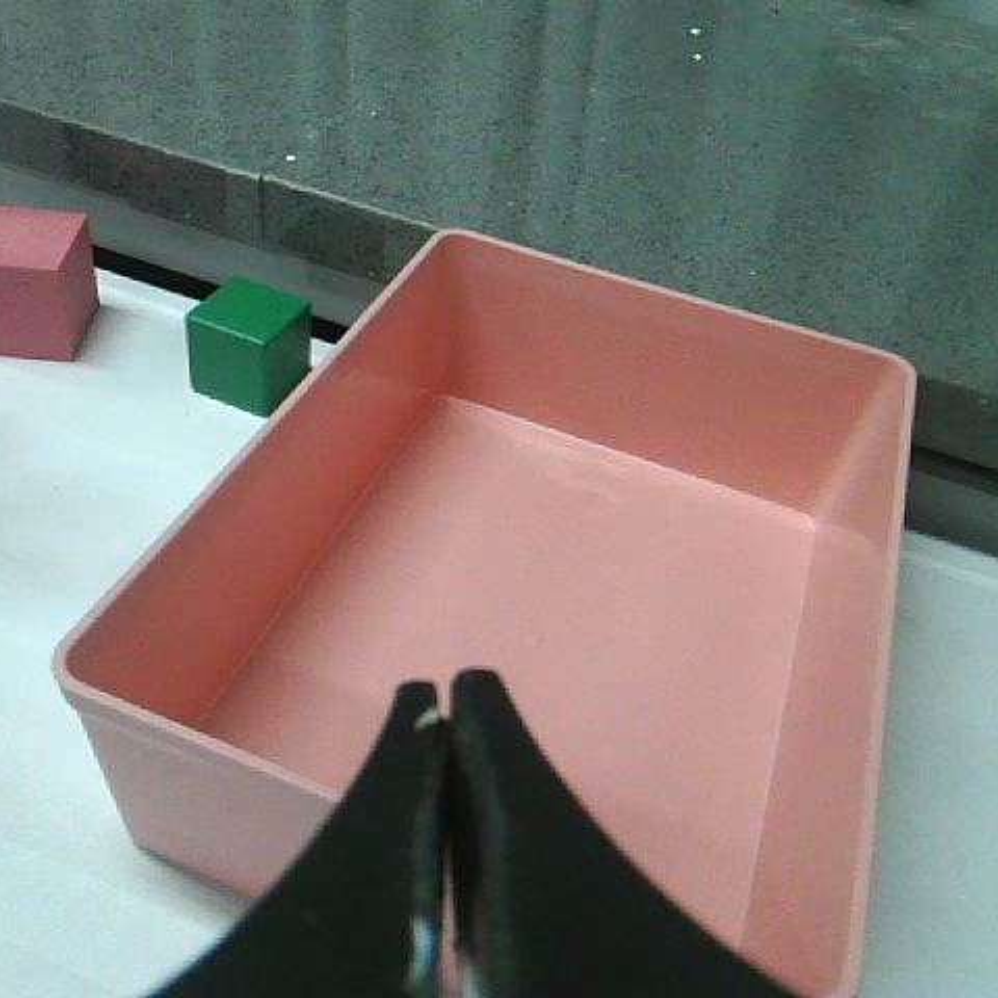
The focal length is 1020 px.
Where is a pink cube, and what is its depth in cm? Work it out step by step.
Location: (17, 269)
Edges: (13, 354), (26, 209)
Size in pixels = sqrt((26 - 13)^2 + (354 - 209)^2) = 146 px
Real size ≈ 8.0 cm
Distance from the camera = focal length * real size / size in pixels = 1020 * 8.0 / 146 = 55.9 cm
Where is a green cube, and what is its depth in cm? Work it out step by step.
Location: (248, 333)
Edges: (227, 401), (267, 287)
Size in pixels = sqrt((267 - 227)^2 + (401 - 287)^2) = 121 px
Real size ≈ 6.5 cm
Distance from the camera = focal length * real size / size in pixels = 1020 * 6.5 / 121 = 54.8 cm
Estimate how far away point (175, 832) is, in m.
0.342
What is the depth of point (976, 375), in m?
0.489
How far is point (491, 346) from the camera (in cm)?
54.8
